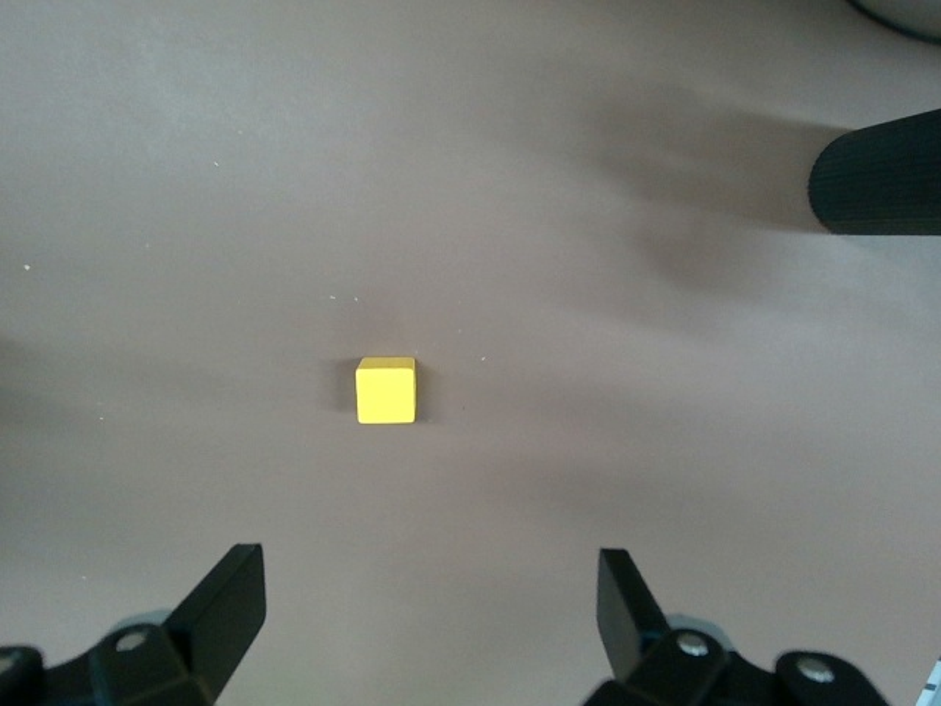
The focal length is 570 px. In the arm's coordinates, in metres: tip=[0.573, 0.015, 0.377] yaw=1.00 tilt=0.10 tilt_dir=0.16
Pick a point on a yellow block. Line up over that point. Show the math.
Yellow block: at (384, 378)
Where the gripper would land: (432, 343)
Offset right in the picture: about -0.042 m
Offset up in the picture: about -0.022 m
Picture right, in the arm's axes = (cos(yaw), sin(yaw)) = (cos(1.00), sin(1.00)) = (0.540, 0.841)
Picture up, in the arm's axes = (-sin(yaw), cos(yaw)) = (-0.841, 0.540)
Move = offset right * picture right + offset up * picture up = -0.042 * (0.540, 0.841) + (-0.022) * (-0.841, 0.540) = (-0.004, -0.047) m
Goal = tip + move = (0.573, 0.015) + (-0.004, -0.047) = (0.569, -0.032) m
Length of the move = sqrt((-0.004)^2 + (-0.047)^2) = 0.047 m
Lined up before moving (within 0.02 m)? 0.047 >= 0.02, so no
